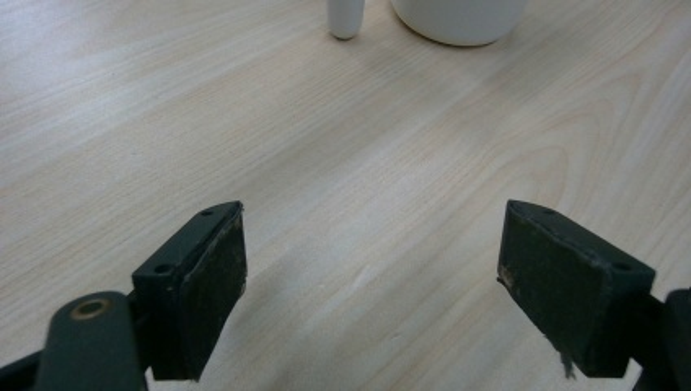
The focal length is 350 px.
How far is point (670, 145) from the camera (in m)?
0.157
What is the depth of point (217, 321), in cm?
7.5
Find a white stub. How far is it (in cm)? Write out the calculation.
Location: (344, 17)
Edges: (328, 20), (362, 20)
Size in pixels = 362 - 328 = 34 px
Real size: about 1.7 cm
Depth = focal length * real size / size in pixels = 350 * 1.7 / 34 = 17.5 cm
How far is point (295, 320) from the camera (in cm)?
11.0
